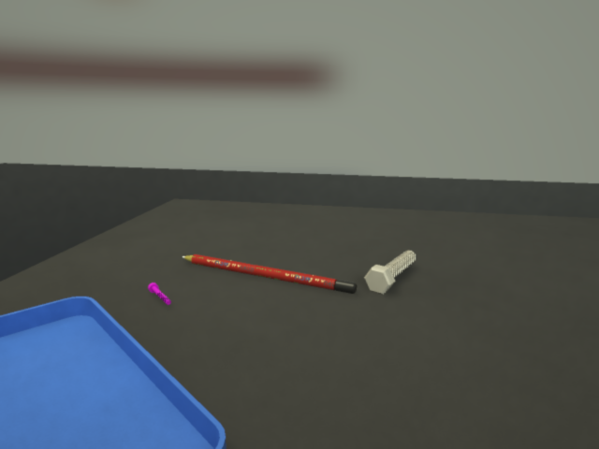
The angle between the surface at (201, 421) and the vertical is 0°.
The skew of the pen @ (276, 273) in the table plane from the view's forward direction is 66°.
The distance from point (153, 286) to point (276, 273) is 3.0 inches.
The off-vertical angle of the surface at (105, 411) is 90°.
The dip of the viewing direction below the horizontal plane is 16°.
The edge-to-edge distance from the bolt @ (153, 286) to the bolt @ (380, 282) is 4.6 inches.
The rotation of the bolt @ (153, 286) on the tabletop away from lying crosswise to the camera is 52°.
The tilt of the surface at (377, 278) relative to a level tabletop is 90°.
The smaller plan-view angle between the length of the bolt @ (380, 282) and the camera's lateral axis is 55°.
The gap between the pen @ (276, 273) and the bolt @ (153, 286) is 1.7 inches.
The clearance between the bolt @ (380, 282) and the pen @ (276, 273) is 0.3 inches.
